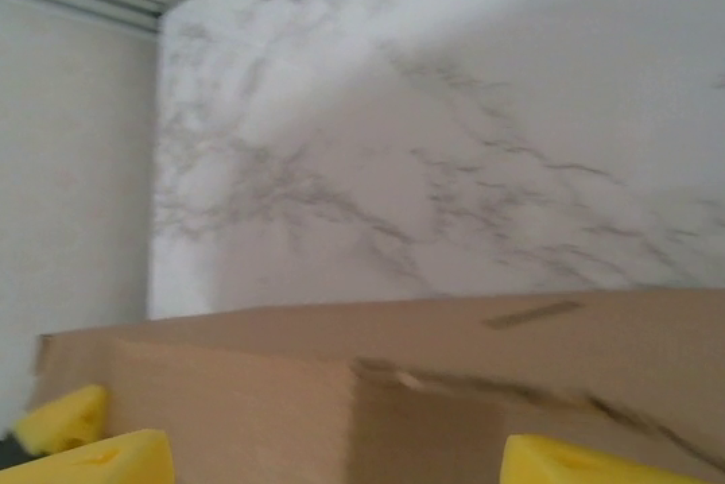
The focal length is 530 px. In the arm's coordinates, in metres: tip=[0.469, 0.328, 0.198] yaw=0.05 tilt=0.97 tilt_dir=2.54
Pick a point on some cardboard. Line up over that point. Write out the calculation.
Cardboard: at (338, 432)
Spot straight below the gripper: (682, 372)
Error right in the image ≈ -0.017 m
Error up in the image ≈ -0.001 m
Image right, in the arm's axes = (cos(yaw), sin(yaw)) = (cos(0.05), sin(0.05)) = (0.999, 0.050)
Image up, in the arm's axes = (-sin(yaw), cos(yaw)) = (-0.050, 0.999)
Move = error right × image right + error up × image up = -0.017 × (0.999, 0.050) + (-0.001) × (-0.050, 0.999) = (-0.017, -0.002) m
Goal = tip + move = (0.469, 0.328) + (-0.017, -0.002) = (0.452, 0.326) m
Distance to move = √((-0.017)² + (-0.002)²) = 0.017 m
Lined up before the move (within 0.02 m)? 0.017 < 0.02, so yes
